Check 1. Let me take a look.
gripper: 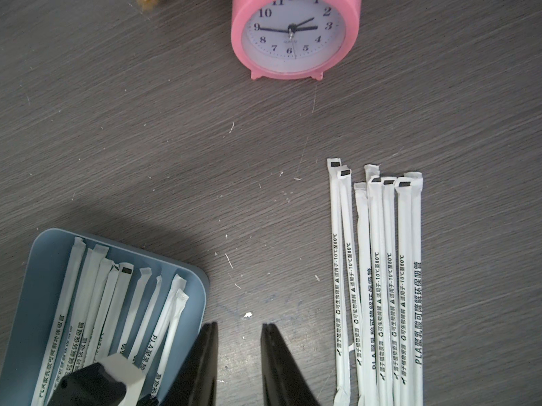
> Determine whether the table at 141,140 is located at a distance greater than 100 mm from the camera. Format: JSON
{"value": true}
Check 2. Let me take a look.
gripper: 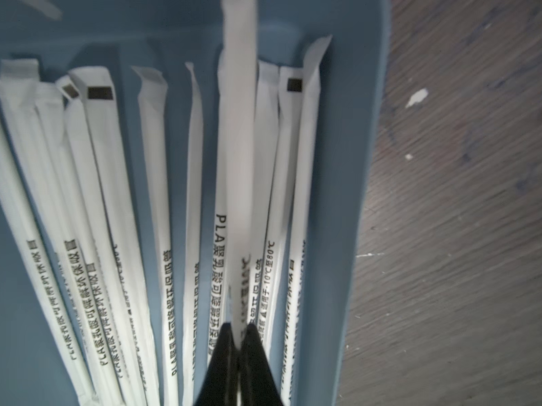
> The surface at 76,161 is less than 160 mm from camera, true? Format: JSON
{"value": true}
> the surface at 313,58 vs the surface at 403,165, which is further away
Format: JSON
{"value": "surface at 403,165"}
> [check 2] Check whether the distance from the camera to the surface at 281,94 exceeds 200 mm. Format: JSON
{"value": false}
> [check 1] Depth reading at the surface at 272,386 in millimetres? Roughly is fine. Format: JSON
{"value_mm": 72}
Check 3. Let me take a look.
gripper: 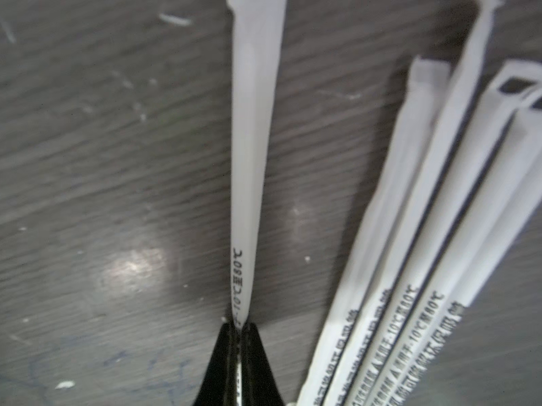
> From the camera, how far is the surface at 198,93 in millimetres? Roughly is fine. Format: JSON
{"value_mm": 59}
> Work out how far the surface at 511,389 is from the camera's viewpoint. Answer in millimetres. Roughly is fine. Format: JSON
{"value_mm": 143}
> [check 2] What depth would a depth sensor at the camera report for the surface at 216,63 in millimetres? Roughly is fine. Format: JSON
{"value_mm": 90}
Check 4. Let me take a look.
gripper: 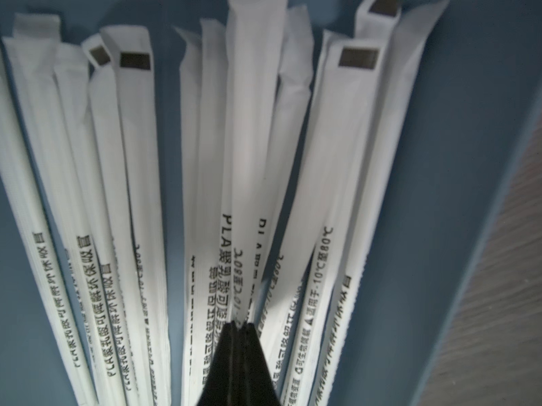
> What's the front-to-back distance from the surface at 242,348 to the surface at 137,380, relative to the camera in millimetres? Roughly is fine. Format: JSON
{"value_mm": 41}
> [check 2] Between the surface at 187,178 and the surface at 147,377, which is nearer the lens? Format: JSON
{"value": "surface at 187,178"}
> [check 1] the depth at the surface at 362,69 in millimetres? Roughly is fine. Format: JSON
{"value_mm": 246}
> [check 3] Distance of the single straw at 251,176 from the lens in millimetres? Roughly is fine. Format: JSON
{"value_mm": 68}
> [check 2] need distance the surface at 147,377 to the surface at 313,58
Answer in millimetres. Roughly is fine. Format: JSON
{"value_mm": 193}
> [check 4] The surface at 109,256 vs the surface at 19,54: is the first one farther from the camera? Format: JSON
{"value": true}
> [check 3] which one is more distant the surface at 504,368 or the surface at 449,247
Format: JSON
{"value": "surface at 504,368"}
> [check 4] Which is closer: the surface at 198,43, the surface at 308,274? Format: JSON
{"value": "surface at 198,43"}
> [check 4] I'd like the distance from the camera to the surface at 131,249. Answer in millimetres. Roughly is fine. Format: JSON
{"value_mm": 96}
